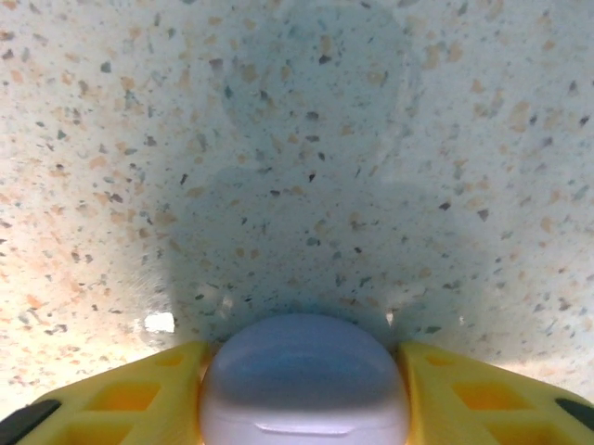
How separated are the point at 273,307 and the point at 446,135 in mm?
55

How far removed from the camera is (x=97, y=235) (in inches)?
3.33

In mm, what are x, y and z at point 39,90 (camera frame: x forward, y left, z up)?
(73, 53, 28)

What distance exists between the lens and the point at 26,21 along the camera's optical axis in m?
0.068

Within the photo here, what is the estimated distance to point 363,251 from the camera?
8.2cm

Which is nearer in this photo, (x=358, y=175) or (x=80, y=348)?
(x=358, y=175)

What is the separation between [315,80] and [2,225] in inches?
3.14

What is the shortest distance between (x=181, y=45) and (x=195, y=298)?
0.184ft

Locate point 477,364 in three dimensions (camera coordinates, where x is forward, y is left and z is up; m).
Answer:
(0.075, -0.037, -0.029)

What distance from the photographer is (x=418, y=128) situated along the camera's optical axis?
0.236ft

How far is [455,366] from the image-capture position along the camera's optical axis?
0.075m

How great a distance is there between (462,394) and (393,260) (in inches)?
1.17

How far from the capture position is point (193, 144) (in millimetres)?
75

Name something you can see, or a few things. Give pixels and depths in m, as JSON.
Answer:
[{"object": "purple case", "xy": [305, 390], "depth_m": 0.072}]

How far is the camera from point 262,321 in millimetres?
82

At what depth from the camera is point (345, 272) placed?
0.278 ft

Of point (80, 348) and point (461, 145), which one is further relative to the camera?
point (80, 348)
